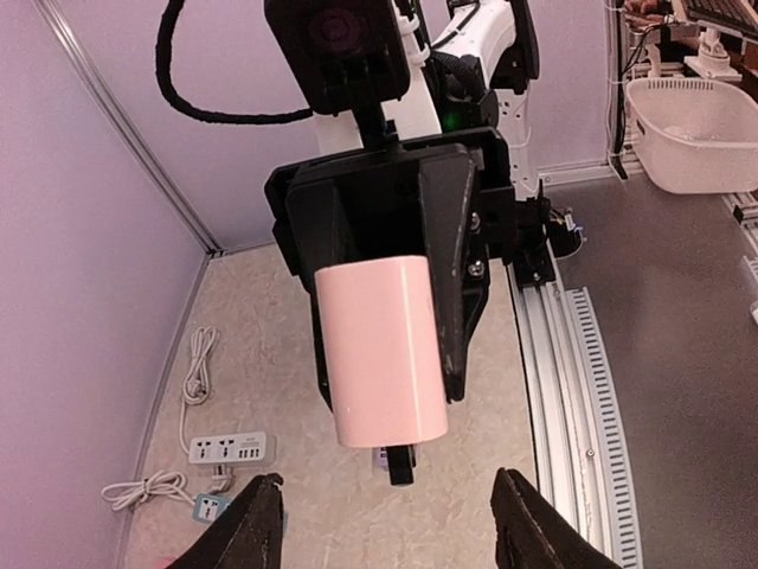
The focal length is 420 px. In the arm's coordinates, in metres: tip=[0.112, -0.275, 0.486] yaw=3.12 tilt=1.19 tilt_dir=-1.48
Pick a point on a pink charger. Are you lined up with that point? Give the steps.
Pink charger: pixel (374, 302)
Going straight down, the gripper lands at: (493, 562)
Gap right in the picture: about 0.006 m, ignoring height (the point only appears left of the landing spot because of the viewpoint)
Gap up in the picture: about 0.037 m
Picture right, in the arm's axes = (cos(yaw), sin(yaw)) = (cos(3.12), sin(3.12)) = (-1.000, 0.022)
Picture up, in the arm's axes = (-sin(yaw), cos(yaw)) = (-0.022, -1.000)
Move = gap right * picture right + gap up * picture up = 0.006 * (-1.000, 0.022) + 0.037 * (-0.022, -1.000) = (-0.007, -0.037) m
New position = tip + move = (0.112, -0.275) + (-0.007, -0.037) = (0.105, -0.312) m
Distance to move = sqrt((-0.007)^2 + (-0.037)^2) = 0.038 m
Lined up (within 0.02 m)? 0.038 >= 0.02, so no
